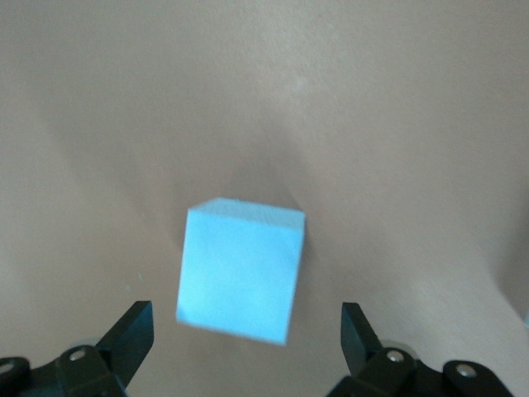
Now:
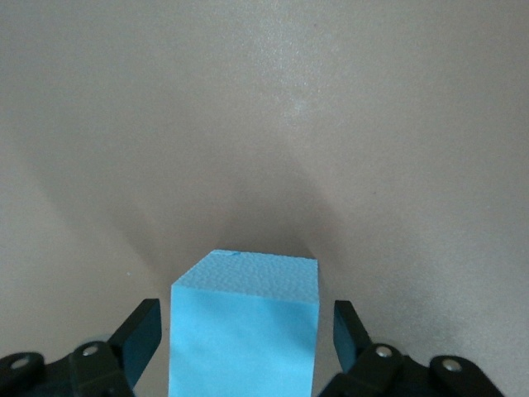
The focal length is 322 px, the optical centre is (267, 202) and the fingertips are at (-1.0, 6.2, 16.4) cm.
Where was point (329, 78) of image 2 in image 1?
[327, 61]
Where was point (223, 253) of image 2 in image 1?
[227, 201]
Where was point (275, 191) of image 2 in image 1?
[274, 152]
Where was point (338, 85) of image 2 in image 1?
[334, 67]
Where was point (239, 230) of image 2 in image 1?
[241, 183]
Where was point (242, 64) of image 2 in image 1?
[256, 42]
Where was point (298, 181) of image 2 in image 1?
[294, 145]
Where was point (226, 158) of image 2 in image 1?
[234, 122]
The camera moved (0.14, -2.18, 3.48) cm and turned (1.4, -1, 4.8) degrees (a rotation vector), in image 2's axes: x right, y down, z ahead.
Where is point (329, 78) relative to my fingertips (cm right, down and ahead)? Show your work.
Same point in image 1: (327, 61)
Lens distortion: small
Without the rotation = (327, 61) rotated by (-1.4, 1, -4.8) degrees = (321, 65)
Disparity in y = 65 - 78 = -13 px
Pixels from centre = 65 - 202 = -137 px
Depth = (focal length * move down - pixels from centre * move ahead) / disparity = (322 * (-2.18) - (-137) * 3.48) / (-13) = (-701.96 - (-476.76)) / (-13) = -225.2 / (-13) = 17.3 cm
Right of the camera = (x - centre x) * depth / focal length = (329 - 267) * 17.3 / 322 = 3.3 cm
Down from the camera = (y - centre y) * depth / focal length = (78 - 202) * 17.3 / 322 = -6.7 cm
Offset = (right, down, depth) - fingertips = (3.3, -6.7, 17.3) - (-1.0, 6.2, 16.4) = (4.3, -12.9, 0.9) cm
Is that point where the fingertips would close? no
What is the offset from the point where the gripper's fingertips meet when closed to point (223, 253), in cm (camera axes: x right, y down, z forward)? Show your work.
Same point in image 1: (227, 201)
Lens distortion: small
Without the rotation = (227, 201) rotated by (-1.4, 1, -4.8) degrees = (233, 212)
Disparity in y = 212 - 253 = -41 px
Pixels from centre = 212 - 202 = 10 px
Depth = (focal length * move down - pixels from centre * move ahead) / disparity = (322 * (-2.18) - 10 * 3.48) / (-41) = (-701.96 - 34.8) / (-41) = -736.76 / (-41) = 18.0 cm
Right of the camera = (x - centre x) * depth / focal length = (223 - 267) * 18.0 / 322 = -2.5 cm
Down from the camera = (y - centre y) * depth / focal length = (253 - 202) * 18.0 / 322 = 2.9 cm
Offset = (right, down, depth) - fingertips = (-2.5, 2.9, 18.0) - (-1.0, 6.2, 16.4) = (-1.5, -3.3, 1.6) cm
Is that point where the fingertips would close? no
